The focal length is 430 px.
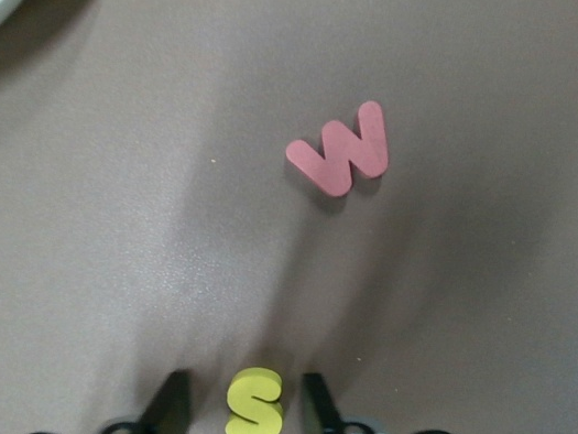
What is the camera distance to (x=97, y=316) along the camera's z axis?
0.151 meters

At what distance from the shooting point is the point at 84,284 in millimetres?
151

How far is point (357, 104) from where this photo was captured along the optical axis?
15.5 centimetres

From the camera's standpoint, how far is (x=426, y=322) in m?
0.154

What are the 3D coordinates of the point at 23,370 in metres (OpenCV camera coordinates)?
(-0.098, 0.056, 0.150)

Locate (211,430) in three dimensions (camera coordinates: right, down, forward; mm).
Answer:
(-28, 78, 151)

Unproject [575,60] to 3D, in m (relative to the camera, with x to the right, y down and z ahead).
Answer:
(0.102, -0.056, 0.157)

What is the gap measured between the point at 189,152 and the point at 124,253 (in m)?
0.043

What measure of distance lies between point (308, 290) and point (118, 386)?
3.07 inches

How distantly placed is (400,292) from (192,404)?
0.086 meters

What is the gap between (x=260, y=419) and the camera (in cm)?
14.5

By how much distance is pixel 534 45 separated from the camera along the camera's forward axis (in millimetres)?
156

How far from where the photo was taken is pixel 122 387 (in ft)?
0.495

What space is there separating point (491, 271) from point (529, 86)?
67 mm

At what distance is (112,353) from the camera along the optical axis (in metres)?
0.151

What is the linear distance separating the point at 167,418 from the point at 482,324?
114 mm

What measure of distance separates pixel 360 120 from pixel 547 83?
7.0 centimetres

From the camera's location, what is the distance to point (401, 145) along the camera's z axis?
0.508 feet
